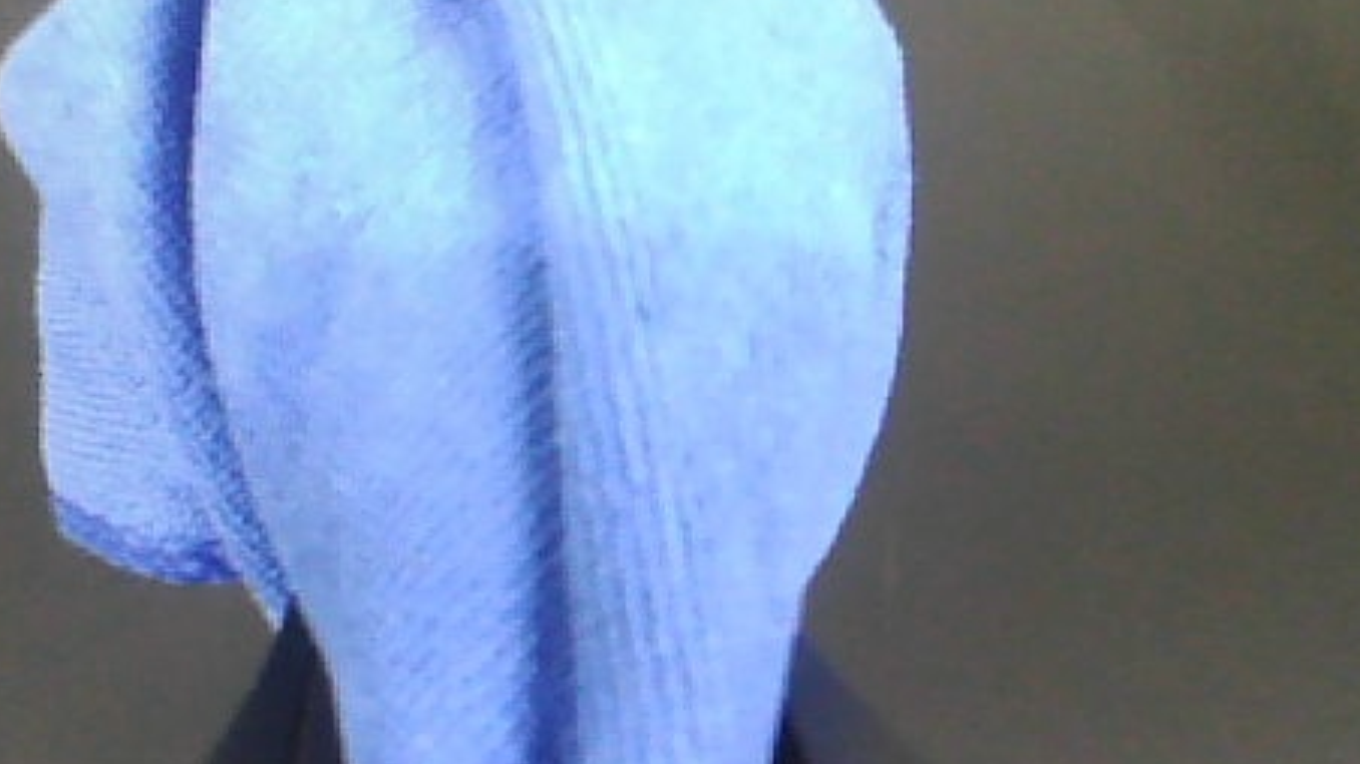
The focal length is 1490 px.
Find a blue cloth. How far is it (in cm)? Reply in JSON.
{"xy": [503, 383], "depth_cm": 9.3}
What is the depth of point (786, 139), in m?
0.102
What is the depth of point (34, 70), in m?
0.123
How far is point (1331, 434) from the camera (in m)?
0.361
